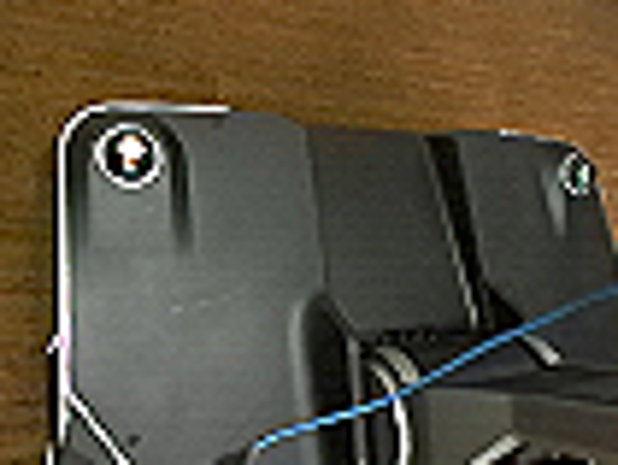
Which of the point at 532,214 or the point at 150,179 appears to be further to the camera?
the point at 532,214

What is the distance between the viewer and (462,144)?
24.67 inches

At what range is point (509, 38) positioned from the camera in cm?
100.4

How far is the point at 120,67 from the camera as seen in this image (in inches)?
29.98

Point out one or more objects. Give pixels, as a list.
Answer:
- blue wire (491, 338)

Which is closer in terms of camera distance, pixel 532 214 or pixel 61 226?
pixel 61 226

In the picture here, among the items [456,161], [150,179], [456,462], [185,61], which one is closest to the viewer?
[456,462]

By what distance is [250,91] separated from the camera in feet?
2.53

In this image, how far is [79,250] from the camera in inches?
17.48

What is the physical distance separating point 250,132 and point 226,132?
2.3 cm

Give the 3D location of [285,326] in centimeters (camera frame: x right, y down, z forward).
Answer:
(-2.1, 8.5, 47.9)

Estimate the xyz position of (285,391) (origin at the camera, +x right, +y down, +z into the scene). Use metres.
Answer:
(-0.020, 0.138, 0.460)

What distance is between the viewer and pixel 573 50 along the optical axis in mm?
1036

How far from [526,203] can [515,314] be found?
0.474 ft

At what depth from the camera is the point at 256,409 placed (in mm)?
449

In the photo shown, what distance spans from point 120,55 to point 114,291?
46.2 cm

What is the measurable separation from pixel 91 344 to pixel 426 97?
2.097ft

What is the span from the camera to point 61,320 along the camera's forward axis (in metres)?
0.42
